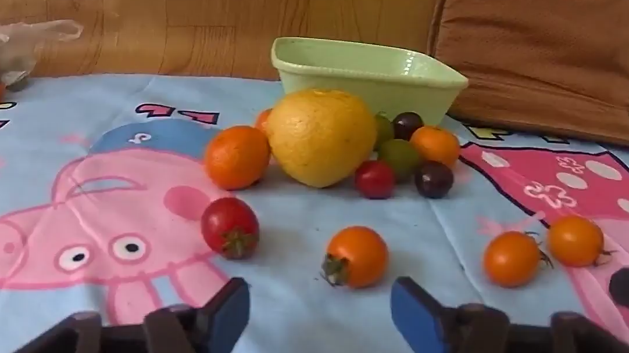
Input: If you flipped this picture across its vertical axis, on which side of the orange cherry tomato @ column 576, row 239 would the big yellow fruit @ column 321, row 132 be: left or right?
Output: right
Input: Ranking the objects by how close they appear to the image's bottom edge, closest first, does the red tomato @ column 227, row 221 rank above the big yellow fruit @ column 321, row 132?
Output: yes
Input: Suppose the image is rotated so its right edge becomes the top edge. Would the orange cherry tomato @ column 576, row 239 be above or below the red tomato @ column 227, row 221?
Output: above
